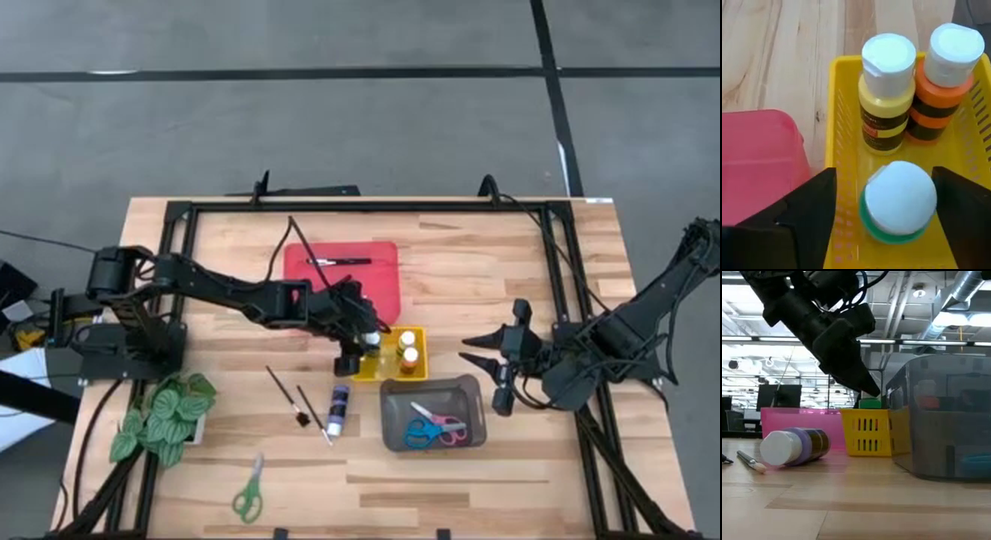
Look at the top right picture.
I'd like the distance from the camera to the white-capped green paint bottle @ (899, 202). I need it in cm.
8.9 cm

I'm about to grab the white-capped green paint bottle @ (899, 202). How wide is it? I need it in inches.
1.0 in

